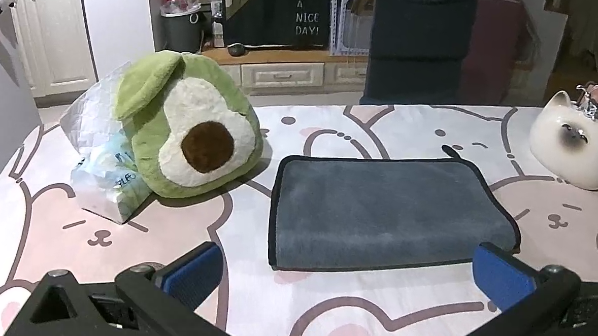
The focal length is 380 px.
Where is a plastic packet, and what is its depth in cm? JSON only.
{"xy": [104, 173], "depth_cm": 38.5}
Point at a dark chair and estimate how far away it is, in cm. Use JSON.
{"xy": [420, 46], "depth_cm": 127.6}
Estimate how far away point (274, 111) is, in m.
0.652
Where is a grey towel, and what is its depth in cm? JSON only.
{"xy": [384, 211], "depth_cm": 46.4}
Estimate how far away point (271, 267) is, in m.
0.396
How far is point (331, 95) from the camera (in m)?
2.234
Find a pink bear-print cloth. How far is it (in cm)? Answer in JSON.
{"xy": [94, 234], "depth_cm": 39.6}
